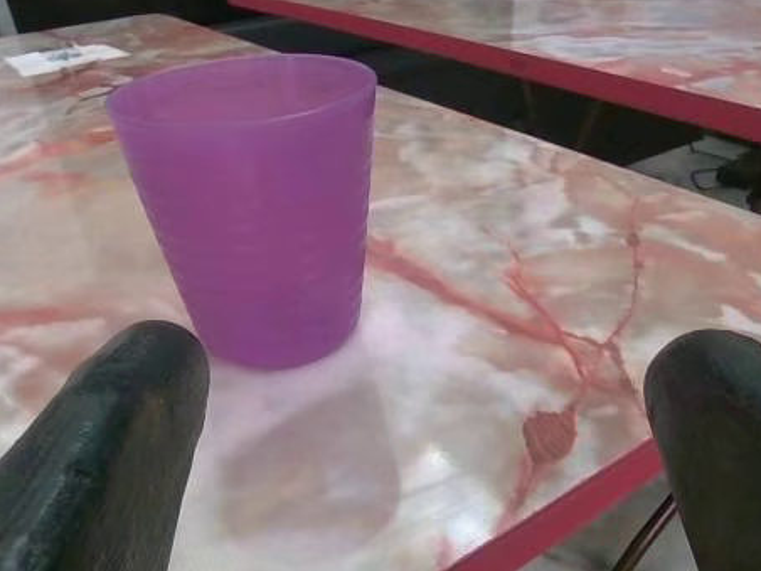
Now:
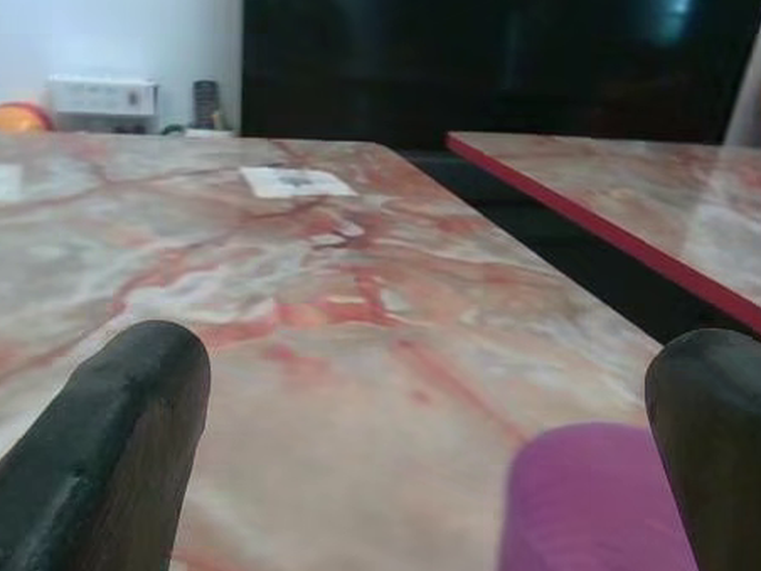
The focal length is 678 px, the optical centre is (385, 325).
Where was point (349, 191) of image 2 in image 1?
[121, 53]
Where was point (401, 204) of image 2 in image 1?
[174, 53]
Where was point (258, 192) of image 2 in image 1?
[24, 73]
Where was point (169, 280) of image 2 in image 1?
out of view
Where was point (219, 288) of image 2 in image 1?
out of view
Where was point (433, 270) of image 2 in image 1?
hidden
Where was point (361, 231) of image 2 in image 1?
[129, 79]
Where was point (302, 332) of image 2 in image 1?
[62, 158]
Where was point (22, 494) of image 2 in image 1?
on the gripper
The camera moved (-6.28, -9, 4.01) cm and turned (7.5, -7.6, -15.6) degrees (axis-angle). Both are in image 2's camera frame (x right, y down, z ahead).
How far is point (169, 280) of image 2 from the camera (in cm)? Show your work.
Same point in image 1: out of view, so can't triangulate
Depth by eye ≈ 43.1 cm
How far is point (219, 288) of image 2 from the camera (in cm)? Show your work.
Same point in image 1: out of view, so can't triangulate
Depth by eye ≈ 42.7 cm
